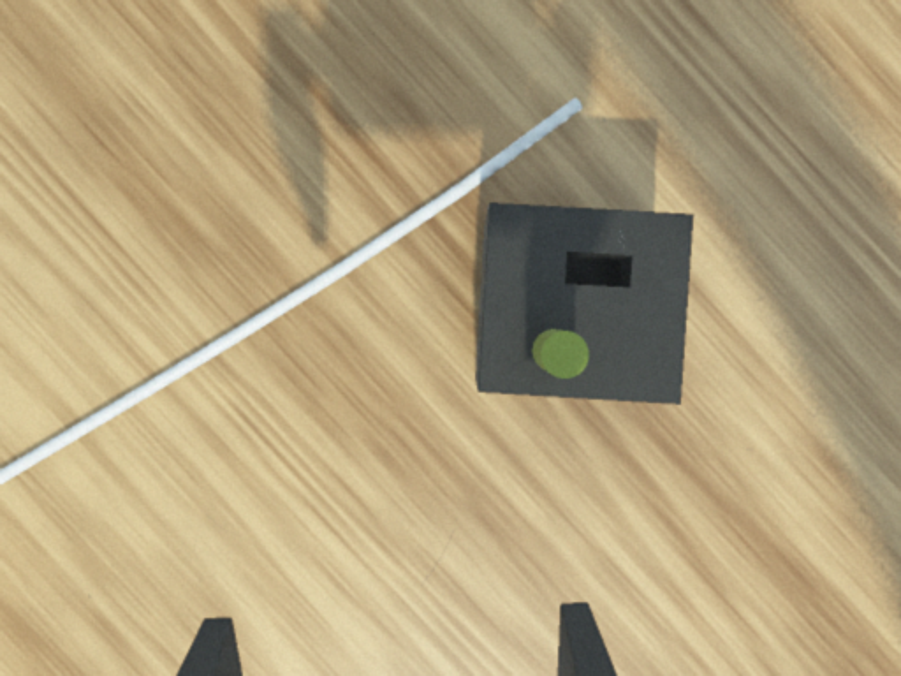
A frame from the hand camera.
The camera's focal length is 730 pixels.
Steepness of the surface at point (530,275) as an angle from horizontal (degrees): 0
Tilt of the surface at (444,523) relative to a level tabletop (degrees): 0
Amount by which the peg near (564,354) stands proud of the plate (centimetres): 2.4
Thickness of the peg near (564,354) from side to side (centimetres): 1.3
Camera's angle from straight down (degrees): 2
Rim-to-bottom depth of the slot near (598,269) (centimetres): 1.9
